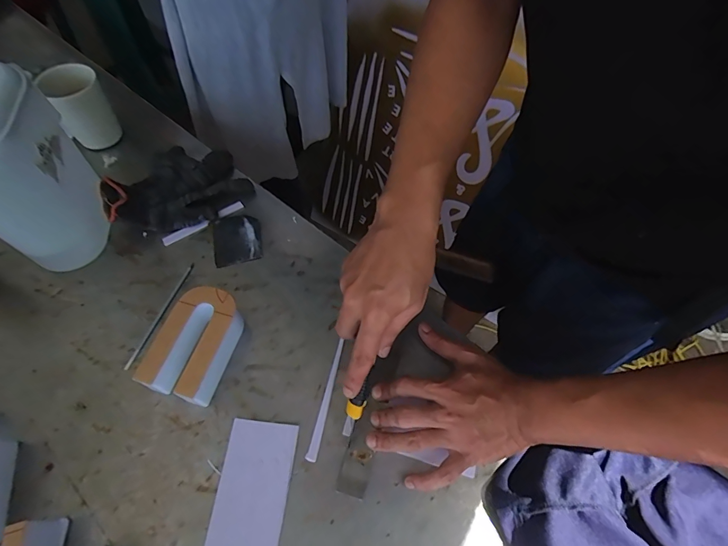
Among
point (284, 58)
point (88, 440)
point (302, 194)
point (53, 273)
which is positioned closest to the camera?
point (88, 440)

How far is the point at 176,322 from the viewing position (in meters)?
0.409

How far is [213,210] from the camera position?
1.710 ft

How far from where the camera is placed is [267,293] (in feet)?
1.542

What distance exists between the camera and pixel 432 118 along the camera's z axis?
33.8 cm

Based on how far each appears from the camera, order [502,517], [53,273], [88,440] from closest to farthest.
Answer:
[502,517] < [88,440] < [53,273]

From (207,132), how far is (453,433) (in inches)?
25.36

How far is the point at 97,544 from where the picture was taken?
1.141ft

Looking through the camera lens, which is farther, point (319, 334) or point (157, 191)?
point (157, 191)

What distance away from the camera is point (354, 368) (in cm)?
35.0

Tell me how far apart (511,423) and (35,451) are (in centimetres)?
45.6

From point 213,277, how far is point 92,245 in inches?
5.61

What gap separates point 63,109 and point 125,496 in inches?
19.33

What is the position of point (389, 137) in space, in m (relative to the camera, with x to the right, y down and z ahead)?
(0.073, -0.394, 1.150)

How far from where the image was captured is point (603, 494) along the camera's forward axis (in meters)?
0.332

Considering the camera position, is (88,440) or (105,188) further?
(105,188)

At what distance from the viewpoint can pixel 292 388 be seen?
41.5 cm

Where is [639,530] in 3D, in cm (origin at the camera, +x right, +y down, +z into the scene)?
(23.5, 22.0, 33.8)

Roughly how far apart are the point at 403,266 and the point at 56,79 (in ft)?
1.842

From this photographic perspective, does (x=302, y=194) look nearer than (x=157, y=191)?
No

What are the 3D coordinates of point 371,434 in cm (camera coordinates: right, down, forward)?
(0.7, 15.8, 38.5)

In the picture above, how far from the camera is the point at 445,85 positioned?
13.19 inches

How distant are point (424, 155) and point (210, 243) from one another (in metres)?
0.306
